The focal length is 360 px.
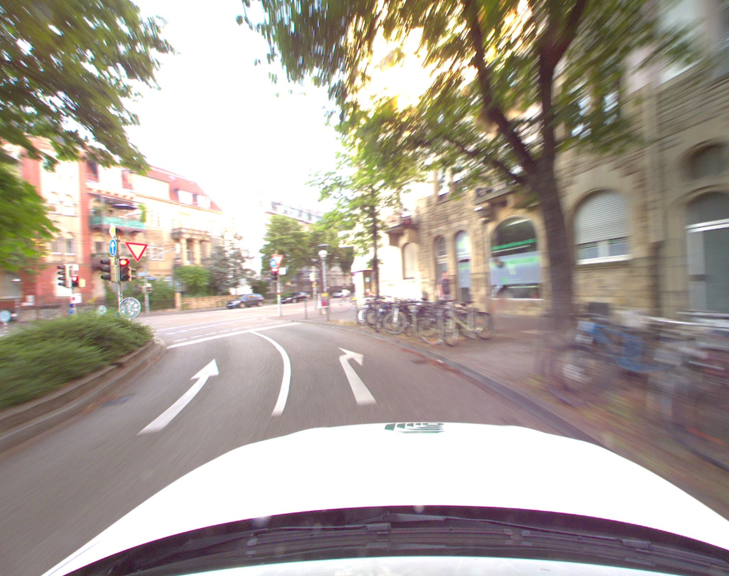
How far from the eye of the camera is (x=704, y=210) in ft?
22.8

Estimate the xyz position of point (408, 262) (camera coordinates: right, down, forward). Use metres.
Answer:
(2.59, -1.44, 20.20)

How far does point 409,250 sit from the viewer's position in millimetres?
20015

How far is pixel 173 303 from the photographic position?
42954mm

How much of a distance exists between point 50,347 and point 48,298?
37.9 m

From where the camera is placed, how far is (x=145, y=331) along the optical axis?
11.9 metres

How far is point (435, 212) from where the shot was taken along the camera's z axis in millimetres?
17616

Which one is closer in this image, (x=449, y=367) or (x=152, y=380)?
(x=449, y=367)

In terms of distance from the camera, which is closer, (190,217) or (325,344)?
(325,344)

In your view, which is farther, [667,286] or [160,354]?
[160,354]

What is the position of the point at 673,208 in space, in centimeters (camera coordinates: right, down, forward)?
(702, -177, 736)

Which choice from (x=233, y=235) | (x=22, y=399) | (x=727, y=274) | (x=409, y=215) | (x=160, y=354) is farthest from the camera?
(x=233, y=235)

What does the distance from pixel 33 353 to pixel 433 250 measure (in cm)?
1463

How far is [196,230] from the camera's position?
51.1 m

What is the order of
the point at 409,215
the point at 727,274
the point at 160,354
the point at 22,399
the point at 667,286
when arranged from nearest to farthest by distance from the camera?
1. the point at 22,399
2. the point at 727,274
3. the point at 667,286
4. the point at 160,354
5. the point at 409,215

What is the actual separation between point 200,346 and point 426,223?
11586 millimetres

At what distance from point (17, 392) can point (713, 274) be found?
1237cm

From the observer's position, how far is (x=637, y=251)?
8216mm

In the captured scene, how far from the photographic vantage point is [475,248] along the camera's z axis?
1514 cm

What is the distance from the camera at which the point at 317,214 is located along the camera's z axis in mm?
78991

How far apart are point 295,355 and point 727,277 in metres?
9.61

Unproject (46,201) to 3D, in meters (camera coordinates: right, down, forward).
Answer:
(-6.74, -1.85, 8.72)

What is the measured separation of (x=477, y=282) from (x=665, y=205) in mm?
8057
